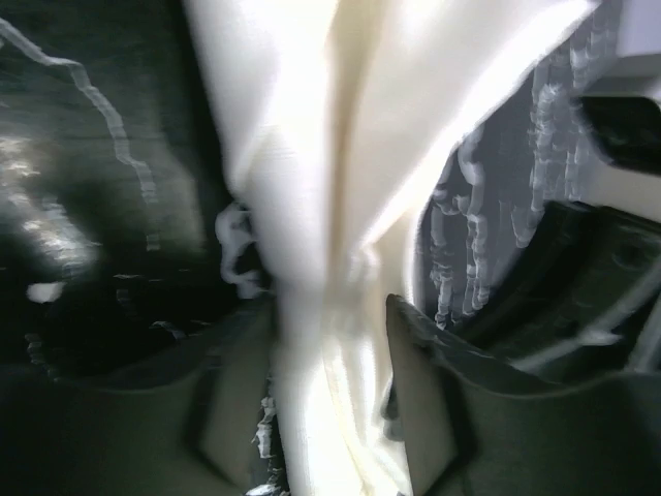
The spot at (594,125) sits 16.5 cm from the camera.
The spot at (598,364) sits 15.1 cm from the camera.
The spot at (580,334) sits 14.5 cm from the camera.
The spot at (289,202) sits 13.0 cm from the camera.
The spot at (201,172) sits 12.5 cm from the camera.
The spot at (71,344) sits 10.7 cm from the camera.
